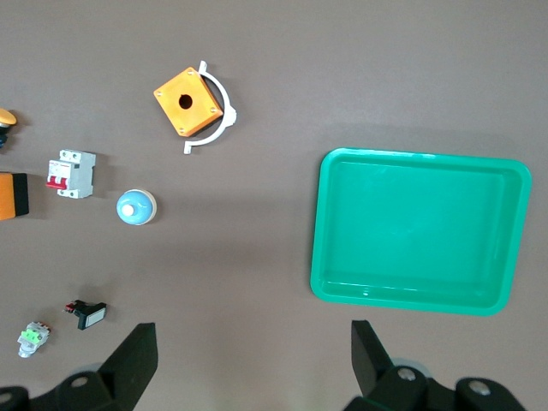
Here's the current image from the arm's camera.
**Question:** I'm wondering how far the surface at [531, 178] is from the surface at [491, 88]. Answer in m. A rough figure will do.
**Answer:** 0.15 metres

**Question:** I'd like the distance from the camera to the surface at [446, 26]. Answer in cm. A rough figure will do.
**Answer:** 51 centimetres

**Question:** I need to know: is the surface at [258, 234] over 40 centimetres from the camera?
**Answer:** yes

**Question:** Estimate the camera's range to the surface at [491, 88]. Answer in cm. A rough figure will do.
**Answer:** 52 centimetres

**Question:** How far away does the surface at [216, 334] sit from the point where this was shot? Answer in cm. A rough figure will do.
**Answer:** 62 centimetres

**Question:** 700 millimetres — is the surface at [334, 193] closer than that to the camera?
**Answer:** yes

